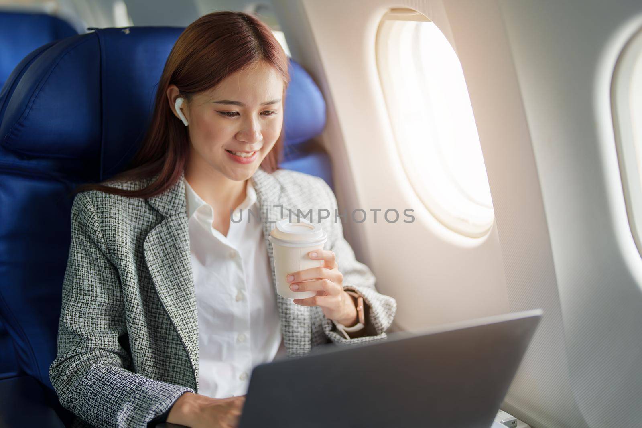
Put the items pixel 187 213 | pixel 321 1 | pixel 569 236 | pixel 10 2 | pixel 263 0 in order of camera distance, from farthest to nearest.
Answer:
pixel 10 2
pixel 263 0
pixel 321 1
pixel 187 213
pixel 569 236

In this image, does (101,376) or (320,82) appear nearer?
(101,376)

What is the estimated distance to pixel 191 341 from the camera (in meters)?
1.37

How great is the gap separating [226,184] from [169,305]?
0.37 meters

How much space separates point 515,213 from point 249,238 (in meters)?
0.71

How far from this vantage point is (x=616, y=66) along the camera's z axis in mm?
1039

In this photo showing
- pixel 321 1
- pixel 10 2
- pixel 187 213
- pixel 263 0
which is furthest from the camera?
pixel 10 2

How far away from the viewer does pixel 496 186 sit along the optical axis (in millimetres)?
1298

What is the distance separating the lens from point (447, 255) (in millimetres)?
1639

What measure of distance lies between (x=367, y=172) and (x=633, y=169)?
926 mm

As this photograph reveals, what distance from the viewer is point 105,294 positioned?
4.33ft

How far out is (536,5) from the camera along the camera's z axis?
3.54 ft

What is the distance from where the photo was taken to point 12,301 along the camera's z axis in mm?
1416

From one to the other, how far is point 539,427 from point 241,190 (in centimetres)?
99

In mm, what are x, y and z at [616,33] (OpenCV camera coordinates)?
(518, -317, 981)

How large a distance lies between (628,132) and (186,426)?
106 centimetres

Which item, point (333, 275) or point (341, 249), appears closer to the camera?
point (333, 275)

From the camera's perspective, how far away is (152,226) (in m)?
1.41

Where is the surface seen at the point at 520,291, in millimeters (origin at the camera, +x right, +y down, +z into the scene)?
(473, 184, 1327)

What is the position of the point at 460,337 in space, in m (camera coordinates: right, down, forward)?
(0.23, 0.20, 0.90)

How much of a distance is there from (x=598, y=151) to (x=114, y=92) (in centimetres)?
117

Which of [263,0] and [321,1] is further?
[263,0]

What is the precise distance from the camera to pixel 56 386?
1.29m
